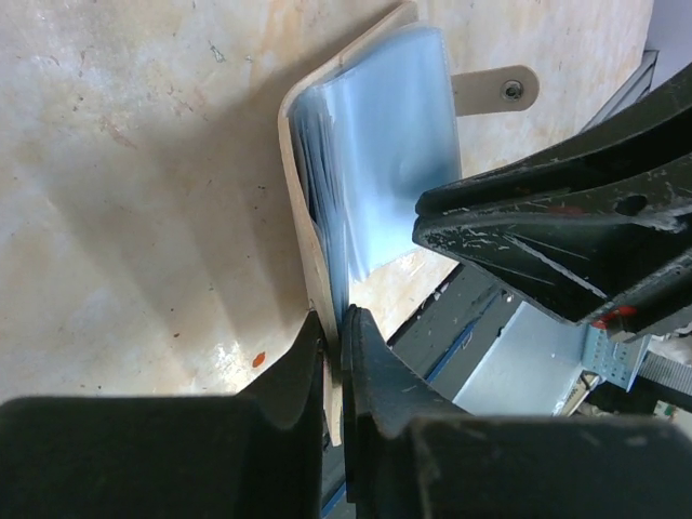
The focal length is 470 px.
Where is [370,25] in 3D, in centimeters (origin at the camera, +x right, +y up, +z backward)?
(1.0, 9.3, -18.5)

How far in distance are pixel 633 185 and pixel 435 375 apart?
0.686 feet

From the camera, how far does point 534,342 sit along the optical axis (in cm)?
54.0

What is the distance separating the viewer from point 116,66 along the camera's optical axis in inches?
4.64

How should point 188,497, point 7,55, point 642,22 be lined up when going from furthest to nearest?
point 642,22
point 7,55
point 188,497

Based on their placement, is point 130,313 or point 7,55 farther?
point 130,313

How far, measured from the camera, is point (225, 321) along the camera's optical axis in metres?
0.173

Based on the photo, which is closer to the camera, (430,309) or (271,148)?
(271,148)

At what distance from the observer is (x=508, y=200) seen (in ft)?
0.599

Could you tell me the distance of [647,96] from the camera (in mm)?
170

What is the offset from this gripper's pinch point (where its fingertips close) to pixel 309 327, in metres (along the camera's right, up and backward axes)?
(-0.009, 0.001, 0.022)

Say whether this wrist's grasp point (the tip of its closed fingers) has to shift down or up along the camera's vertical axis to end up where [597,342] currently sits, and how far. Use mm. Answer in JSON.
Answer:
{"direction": "down", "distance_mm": 122}

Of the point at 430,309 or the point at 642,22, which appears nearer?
the point at 430,309

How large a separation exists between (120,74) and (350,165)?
8.6 centimetres

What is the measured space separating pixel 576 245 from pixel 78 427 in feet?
0.601

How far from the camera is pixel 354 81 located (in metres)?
0.167

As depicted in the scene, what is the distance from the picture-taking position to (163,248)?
0.144 metres

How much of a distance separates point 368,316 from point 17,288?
94 mm

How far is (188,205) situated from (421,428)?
128mm

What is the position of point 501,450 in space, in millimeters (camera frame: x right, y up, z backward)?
(11, -13, -32)

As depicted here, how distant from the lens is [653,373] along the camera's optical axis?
413.4cm

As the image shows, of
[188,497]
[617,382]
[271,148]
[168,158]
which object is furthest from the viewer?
[617,382]

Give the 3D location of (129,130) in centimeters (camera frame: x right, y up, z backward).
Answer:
(-5.9, 3.5, -12.5)

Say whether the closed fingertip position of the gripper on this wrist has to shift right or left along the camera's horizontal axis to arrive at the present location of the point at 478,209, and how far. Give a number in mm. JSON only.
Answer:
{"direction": "right", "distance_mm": 53}

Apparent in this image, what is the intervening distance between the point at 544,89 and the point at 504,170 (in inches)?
7.96

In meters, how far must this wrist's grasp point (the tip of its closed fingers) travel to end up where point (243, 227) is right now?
0.050

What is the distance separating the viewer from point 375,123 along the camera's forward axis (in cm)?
17.8
